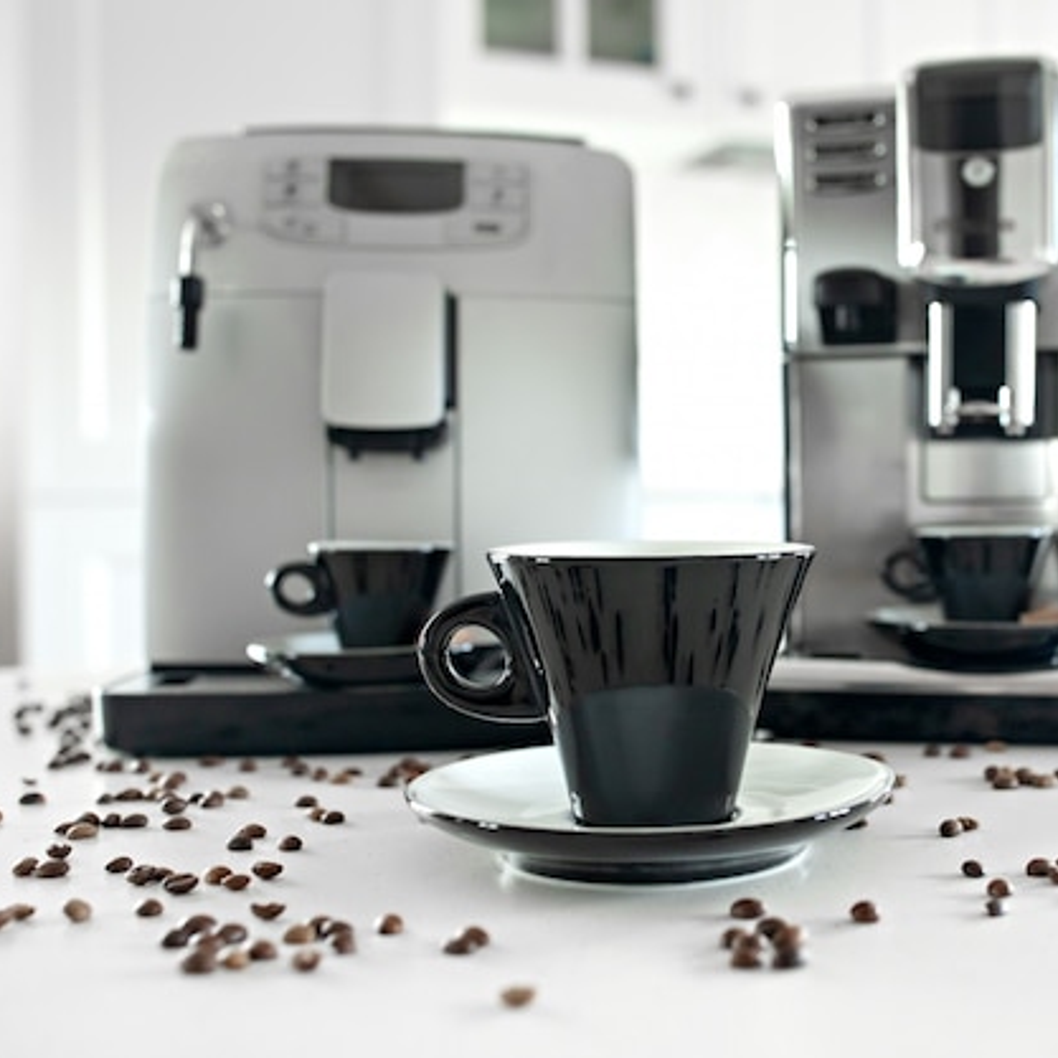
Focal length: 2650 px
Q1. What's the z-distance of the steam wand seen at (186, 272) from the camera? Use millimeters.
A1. 1348 mm

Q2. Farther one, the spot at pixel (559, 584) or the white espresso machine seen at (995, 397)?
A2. The white espresso machine seen at (995, 397)

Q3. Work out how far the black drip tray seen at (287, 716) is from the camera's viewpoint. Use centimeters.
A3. 125.9 cm

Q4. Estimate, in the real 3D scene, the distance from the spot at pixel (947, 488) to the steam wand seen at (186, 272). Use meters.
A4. 0.408 m

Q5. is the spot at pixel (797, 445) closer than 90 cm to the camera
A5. No

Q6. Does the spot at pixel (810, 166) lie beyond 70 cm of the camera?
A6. Yes

